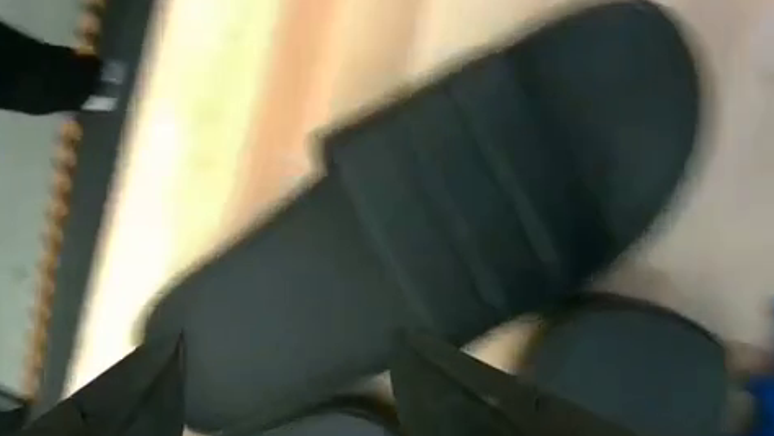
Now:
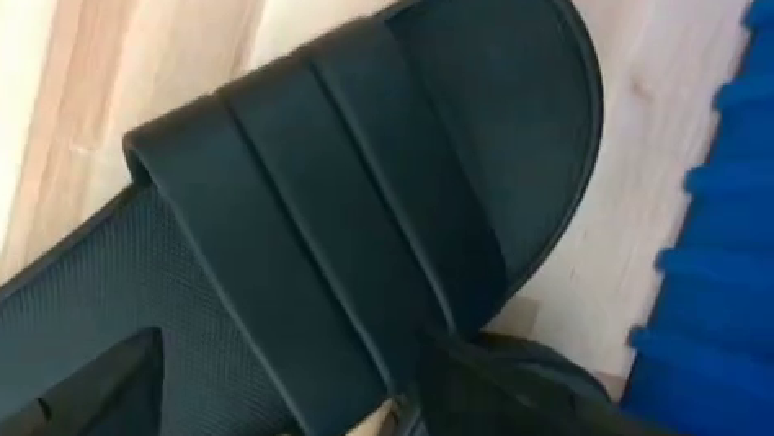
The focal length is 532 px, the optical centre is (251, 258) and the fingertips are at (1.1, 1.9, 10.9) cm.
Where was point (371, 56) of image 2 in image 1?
[494, 83]
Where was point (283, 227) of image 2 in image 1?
[425, 208]
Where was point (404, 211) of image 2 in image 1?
[516, 189]
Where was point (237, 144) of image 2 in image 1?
[398, 145]
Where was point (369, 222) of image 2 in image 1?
[488, 197]
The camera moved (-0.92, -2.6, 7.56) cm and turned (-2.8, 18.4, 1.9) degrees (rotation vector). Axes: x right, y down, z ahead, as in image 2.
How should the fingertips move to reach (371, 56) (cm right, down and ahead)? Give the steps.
Match in image 1: (494, 83)
Lens distortion: small
With the camera's turn undone = (494, 83) rotated by (2.8, -18.4, -1.9) degrees = (305, 65)
Shift in x = 305 - 371 = -66 px
Pixels from centre = 305 - 251 = 54 px
Depth = (focal length × move right - pixels from centre × move ahead) / shift = (532 × (-0.92) - 54 × 7.56) / (-66) = (-489.44 - 408.24) / (-66) = -897.68 / (-66) = 13.6 cm
Right of the camera = (x - centre x) × depth / focal length = (371 - 251) × 13.6 / 532 = 3.1 cm
Down from the camera = (y - centre y) × depth / focal length = (56 - 258) × 13.6 / 532 = -5.2 cm
From the fingertips = (right, down, depth) - fingertips = (3.1, -5.2, 13.6) - (1.1, 1.9, 10.9) = (2.0, -7.1, 2.7) cm
If I closed now, would that point be between the fingertips? no
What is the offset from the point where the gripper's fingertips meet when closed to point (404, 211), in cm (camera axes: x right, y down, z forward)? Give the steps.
Match in image 1: (516, 189)
Lens distortion: small
With the camera's turn undone = (516, 189) rotated by (2.8, -18.4, -1.9) degrees = (325, 165)
Shift in x = 325 - 404 = -79 px
Pixels from centre = 325 - 251 = 74 px
Depth = (focal length × move right - pixels from centre × move ahead) / shift = (532 × (-0.92) - 74 × 7.56) / (-79) = (-489.44 - 559.44) / (-79) = -1048.88 / (-79) = 13.3 cm
Right of the camera = (x - centre x) × depth / focal length = (404 - 251) × 13.3 / 532 = 3.8 cm
Down from the camera = (y - centre y) × depth / focal length = (211 - 258) × 13.3 / 532 = -1.2 cm
From the fingertips = (right, down, depth) - fingertips = (3.8, -1.2, 13.3) - (1.1, 1.9, 10.9) = (2.7, -3.1, 2.4) cm
If I closed now, would that point be between the fingertips? no
